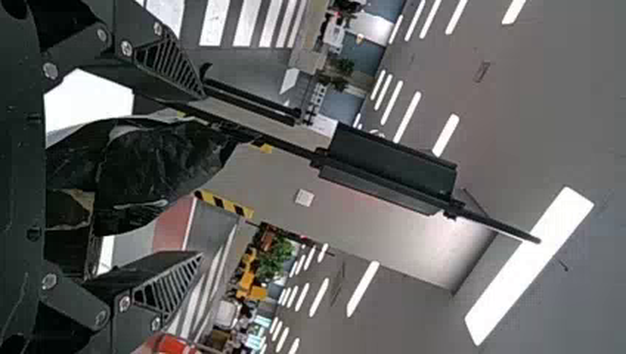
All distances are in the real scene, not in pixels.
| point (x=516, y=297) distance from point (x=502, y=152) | 1.34 m |
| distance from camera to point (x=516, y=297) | 2.04 m |
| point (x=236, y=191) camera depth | 2.52 m |
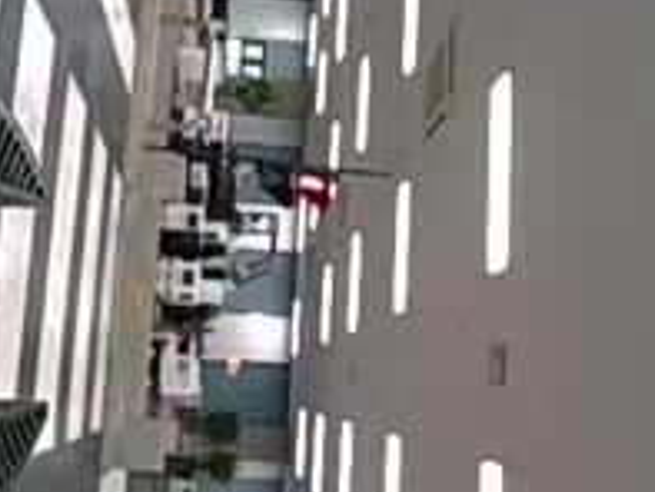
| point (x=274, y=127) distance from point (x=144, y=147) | 3.72 m |
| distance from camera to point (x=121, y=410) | 5.72 m |
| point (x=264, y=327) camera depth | 9.87 m |
